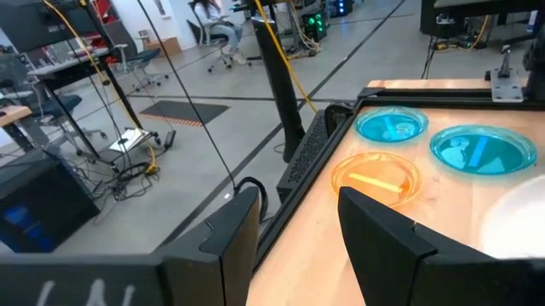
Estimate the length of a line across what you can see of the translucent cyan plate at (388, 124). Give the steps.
Real size: about 15.5 cm
Edges: (355, 124), (427, 124)
Size in pixels = 427 - 355 = 72 px
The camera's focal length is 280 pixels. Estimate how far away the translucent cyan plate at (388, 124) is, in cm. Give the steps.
Depth = focal length * real size / size in pixels = 280 * 15.5 / 72 = 60.3 cm
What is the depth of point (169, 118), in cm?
348.3
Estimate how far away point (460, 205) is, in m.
0.42
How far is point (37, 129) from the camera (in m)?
2.01
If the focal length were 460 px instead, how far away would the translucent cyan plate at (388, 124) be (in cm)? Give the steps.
Depth = focal length * real size / size in pixels = 460 * 15.5 / 72 = 99.0 cm
